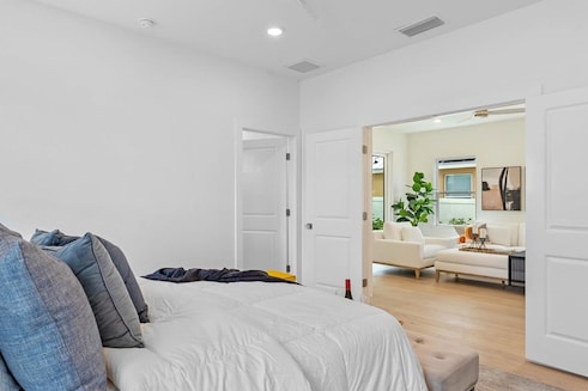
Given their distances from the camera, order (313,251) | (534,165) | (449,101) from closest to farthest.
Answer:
(534,165)
(449,101)
(313,251)

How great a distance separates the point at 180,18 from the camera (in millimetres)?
3274

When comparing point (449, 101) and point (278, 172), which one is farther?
point (278, 172)

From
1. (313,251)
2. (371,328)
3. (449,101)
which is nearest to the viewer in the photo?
(371,328)

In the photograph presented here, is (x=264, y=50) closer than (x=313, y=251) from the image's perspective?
Yes

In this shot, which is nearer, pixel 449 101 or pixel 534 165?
pixel 534 165

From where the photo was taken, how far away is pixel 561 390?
2.61 metres

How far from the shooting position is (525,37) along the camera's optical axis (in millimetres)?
3175

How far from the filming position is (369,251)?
4.51 m

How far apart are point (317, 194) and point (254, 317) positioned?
3.19m

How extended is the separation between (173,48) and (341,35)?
1650 millimetres

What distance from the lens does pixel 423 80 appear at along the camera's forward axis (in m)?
3.86

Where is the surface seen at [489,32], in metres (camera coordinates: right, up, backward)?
(1.69, 1.41, -3.38)

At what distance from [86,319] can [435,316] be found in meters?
3.89

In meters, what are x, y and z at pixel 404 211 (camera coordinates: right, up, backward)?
(2.35, -0.34, -8.27)

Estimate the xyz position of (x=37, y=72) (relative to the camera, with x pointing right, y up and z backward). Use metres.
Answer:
(-2.00, 0.96, -2.98)

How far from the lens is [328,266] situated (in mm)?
4641

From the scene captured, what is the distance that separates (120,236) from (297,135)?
2.53 meters

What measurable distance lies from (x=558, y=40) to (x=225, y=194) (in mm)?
3241

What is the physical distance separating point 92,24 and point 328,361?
3.34 m

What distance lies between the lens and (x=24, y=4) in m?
2.92

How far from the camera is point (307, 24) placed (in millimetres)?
3424

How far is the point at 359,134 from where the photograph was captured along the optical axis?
14.4 ft
